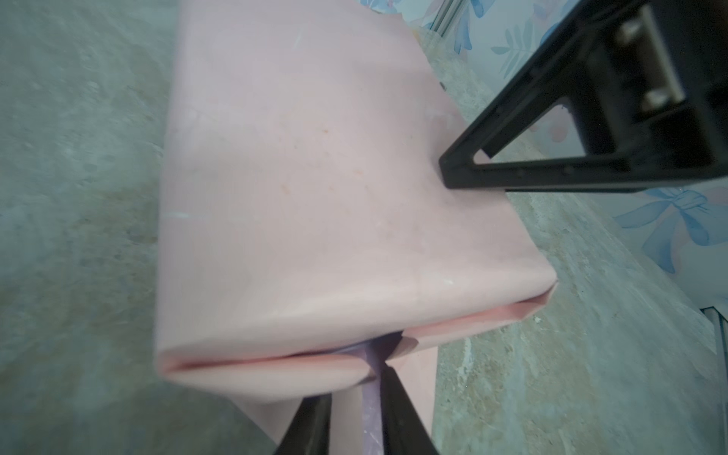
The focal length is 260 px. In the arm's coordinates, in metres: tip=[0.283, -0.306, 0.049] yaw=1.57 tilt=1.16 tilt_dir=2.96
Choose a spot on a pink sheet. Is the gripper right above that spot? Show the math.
Pink sheet: pixel (322, 247)
Spot straight below the gripper: (324, 395)
Error right in the picture ≈ -0.025 m
Error up in the picture ≈ 0.027 m
Picture right, in the arm's axes = (cos(yaw), sin(yaw)) = (cos(1.57), sin(1.57)) = (0.001, 1.000)
Picture up, in the arm's axes = (-sin(yaw), cos(yaw)) = (-1.000, 0.001)
Move = error right * picture right + error up * picture up = -0.025 * (0.001, 1.000) + 0.027 * (-1.000, 0.001) = (-0.027, -0.025) m
Target = tip + move = (0.283, -0.306) + (-0.027, -0.025) = (0.256, -0.331) m
Length of the move = sqrt((-0.027)^2 + (-0.025)^2) = 0.037 m
Lined up (within 0.02 m)? 0.037 >= 0.02, so no
